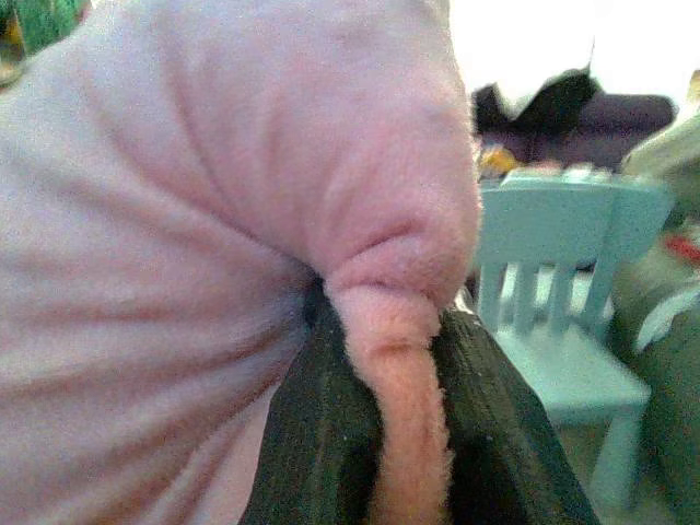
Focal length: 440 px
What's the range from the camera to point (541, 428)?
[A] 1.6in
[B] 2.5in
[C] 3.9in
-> B
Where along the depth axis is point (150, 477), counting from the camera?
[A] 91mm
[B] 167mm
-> A
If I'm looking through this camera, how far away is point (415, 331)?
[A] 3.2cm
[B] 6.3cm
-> B
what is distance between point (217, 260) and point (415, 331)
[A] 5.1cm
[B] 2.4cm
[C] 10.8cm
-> A
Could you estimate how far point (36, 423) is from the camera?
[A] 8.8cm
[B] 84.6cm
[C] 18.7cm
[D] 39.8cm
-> A
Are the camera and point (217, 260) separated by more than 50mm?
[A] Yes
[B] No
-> A
